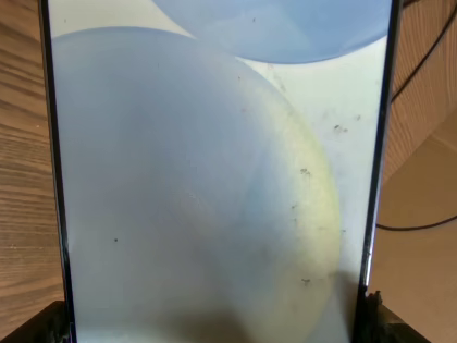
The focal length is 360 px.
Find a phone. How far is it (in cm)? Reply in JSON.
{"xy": [218, 96], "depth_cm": 7.5}
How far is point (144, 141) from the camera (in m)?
0.078
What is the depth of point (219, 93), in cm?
7.5
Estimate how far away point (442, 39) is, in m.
0.422
